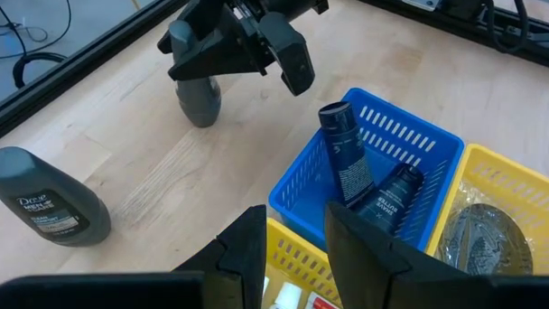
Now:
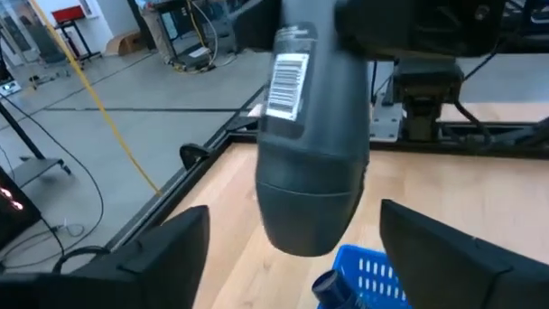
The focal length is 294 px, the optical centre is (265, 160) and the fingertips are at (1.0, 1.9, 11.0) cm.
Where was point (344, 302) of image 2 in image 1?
[345, 131]
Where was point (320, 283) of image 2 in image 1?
[327, 109]
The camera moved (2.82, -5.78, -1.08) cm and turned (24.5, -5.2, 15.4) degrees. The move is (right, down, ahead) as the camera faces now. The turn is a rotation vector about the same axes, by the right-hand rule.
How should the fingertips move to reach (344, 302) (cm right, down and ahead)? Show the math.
In image 1: (345, 131)
Lens distortion: small
Without the rotation = (345, 131) rotated by (-24.5, 5.2, -15.4) degrees = (384, 234)
Shift in y = 234 - 302 = -68 px
Pixels from centre = 234 - 160 = 74 px
Depth = (focal length · move down - pixels from centre · move ahead) / shift = (294 · (-5.78) - 74 · (-1.08)) / (-68) = (-1699.32 - (-79.92)) / (-68) = -1619.4 / (-68) = 23.8 cm
Right of the camera = (x - centre x) · depth / focal length = (344 - 265) · 23.8 / 294 = 6.4 cm
Down from the camera = (y - centre y) · depth / focal length = (302 - 160) · 23.8 / 294 = 11.5 cm
From the fingertips = (right, down, depth) - fingertips = (6.4, 11.5, 23.8) - (1.0, 1.9, 11.0) = (5.4, 9.6, 12.8) cm
Would the fingertips close on that exact spot? no
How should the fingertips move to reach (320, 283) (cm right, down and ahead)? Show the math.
In image 1: (327, 109)
Lens distortion: small
Without the rotation = (327, 109) rotated by (-24.5, 5.2, -15.4) degrees = (357, 217)
Shift in y = 217 - 283 = -66 px
Pixels from centre = 217 - 160 = 57 px
Depth = (focal length · move down - pixels from centre · move ahead) / shift = (294 · (-5.78) - 57 · (-1.08)) / (-66) = (-1699.32 - (-61.56)) / (-66) = -1637.76 / (-66) = 24.8 cm
Right of the camera = (x - centre x) · depth / focal length = (320 - 265) · 24.8 / 294 = 4.6 cm
Down from the camera = (y - centre y) · depth / focal length = (283 - 160) · 24.8 / 294 = 10.4 cm
From the fingertips = (right, down, depth) - fingertips = (4.6, 10.4, 24.8) - (1.0, 1.9, 11.0) = (3.6, 8.5, 13.8) cm
Would the fingertips close on that exact spot? no
